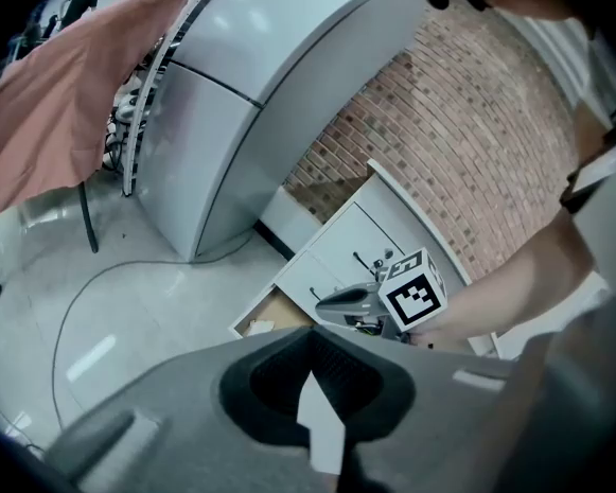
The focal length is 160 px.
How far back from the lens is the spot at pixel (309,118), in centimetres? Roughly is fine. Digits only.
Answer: 55
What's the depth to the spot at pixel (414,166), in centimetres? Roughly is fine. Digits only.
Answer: 71
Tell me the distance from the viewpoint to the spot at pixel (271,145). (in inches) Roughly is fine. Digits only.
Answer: 21
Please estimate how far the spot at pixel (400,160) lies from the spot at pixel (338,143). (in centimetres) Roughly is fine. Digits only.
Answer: 35
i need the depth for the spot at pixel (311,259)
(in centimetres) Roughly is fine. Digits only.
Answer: 47
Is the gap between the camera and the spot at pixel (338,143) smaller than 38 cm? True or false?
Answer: False.
